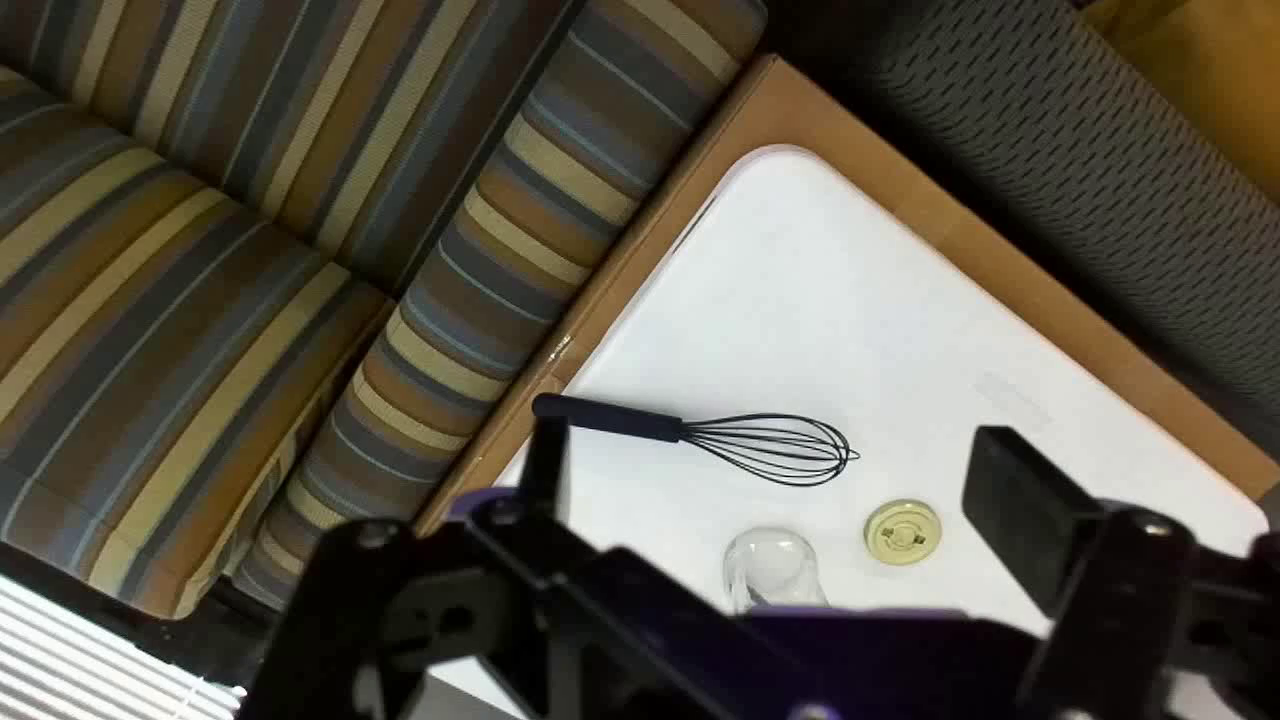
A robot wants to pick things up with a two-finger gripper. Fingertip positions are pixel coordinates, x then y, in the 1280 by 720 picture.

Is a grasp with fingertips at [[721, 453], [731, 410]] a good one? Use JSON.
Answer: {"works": false, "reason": "off_balance"}

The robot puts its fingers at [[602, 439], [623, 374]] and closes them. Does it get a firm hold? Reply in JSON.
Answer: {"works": true}

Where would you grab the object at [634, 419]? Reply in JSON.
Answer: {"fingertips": [[652, 444], [673, 390]]}

